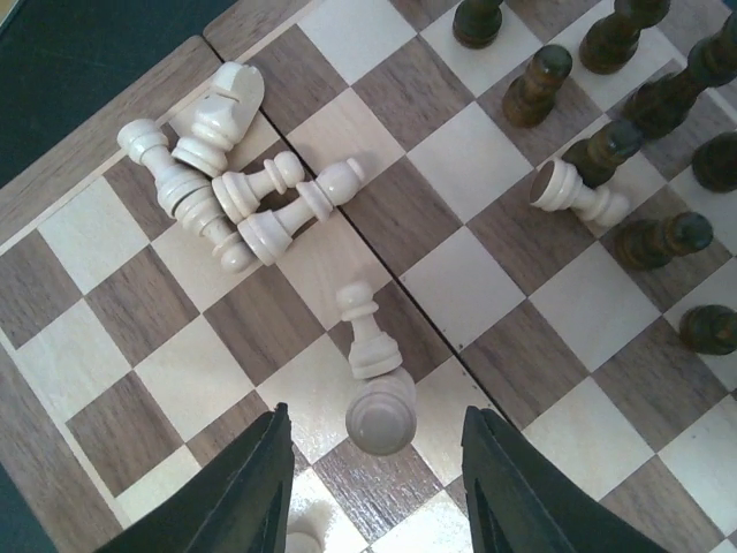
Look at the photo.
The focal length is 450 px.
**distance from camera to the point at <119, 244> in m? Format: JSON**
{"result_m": 0.154}

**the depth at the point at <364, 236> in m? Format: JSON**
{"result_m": 0.148}

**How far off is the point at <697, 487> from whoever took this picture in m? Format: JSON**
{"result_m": 0.135}

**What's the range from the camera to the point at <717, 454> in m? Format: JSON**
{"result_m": 0.136}

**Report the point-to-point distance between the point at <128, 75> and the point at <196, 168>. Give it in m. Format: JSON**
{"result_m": 0.081}

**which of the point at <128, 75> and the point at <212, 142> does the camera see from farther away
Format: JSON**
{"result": "point at <128, 75>"}

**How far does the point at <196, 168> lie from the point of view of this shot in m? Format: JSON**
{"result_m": 0.142}

